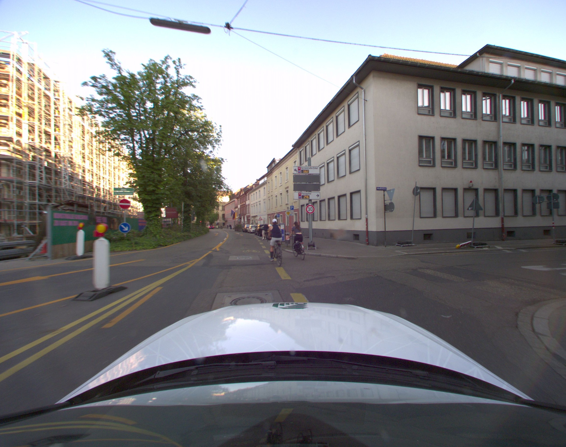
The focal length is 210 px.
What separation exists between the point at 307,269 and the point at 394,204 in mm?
9678

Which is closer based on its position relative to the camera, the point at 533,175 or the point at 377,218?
the point at 377,218

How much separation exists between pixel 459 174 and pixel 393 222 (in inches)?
245

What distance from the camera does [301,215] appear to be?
2664 cm

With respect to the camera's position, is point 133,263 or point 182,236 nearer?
point 133,263

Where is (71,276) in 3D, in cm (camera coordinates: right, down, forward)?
(-620, 155, 608)

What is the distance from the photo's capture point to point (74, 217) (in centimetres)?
1028

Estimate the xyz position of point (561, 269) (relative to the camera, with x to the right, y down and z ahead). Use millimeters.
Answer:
(8618, 1460, 6637)

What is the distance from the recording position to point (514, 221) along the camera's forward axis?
622 inches

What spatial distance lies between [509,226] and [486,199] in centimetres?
276

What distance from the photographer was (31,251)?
33.4 ft

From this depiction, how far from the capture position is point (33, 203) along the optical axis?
22.3 meters

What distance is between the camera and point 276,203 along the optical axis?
1489 inches

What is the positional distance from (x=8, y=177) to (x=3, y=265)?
21378 mm

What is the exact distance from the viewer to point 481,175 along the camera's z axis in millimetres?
15181

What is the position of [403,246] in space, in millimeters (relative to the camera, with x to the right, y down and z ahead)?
(7228, 1471, 13171)

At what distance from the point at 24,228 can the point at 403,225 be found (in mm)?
34086

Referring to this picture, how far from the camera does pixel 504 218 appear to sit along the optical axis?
15.4 metres

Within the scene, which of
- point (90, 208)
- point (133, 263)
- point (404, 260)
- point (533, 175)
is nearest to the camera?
point (133, 263)

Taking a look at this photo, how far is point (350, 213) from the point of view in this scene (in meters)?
16.2

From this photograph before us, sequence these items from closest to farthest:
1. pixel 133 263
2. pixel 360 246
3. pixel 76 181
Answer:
pixel 133 263
pixel 360 246
pixel 76 181

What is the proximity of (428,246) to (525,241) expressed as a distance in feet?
25.4
